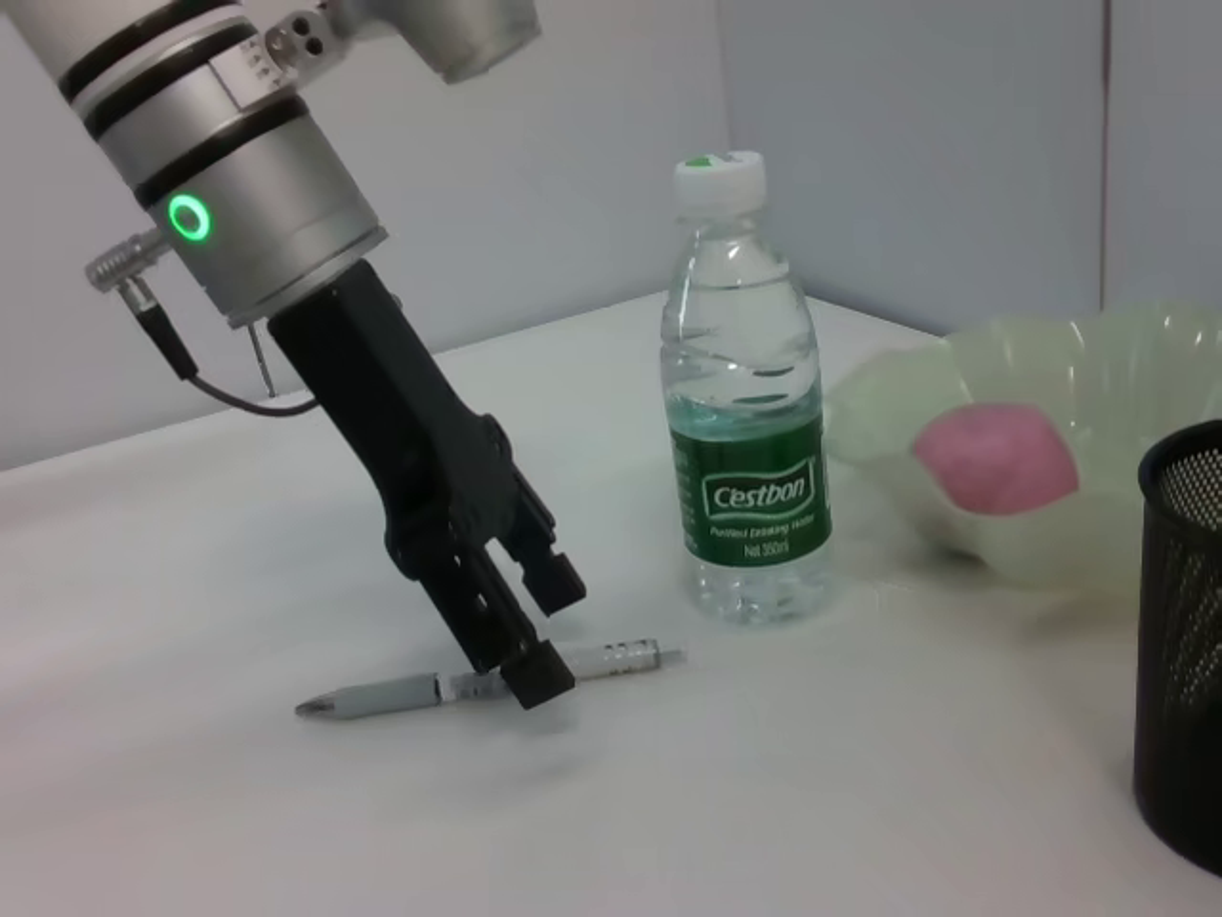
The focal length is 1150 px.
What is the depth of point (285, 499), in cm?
64.8
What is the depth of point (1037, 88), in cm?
60.4
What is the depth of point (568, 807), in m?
0.377
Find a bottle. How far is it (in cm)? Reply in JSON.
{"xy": [739, 352], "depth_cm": 41.4}
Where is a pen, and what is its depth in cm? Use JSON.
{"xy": [417, 692], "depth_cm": 43.7}
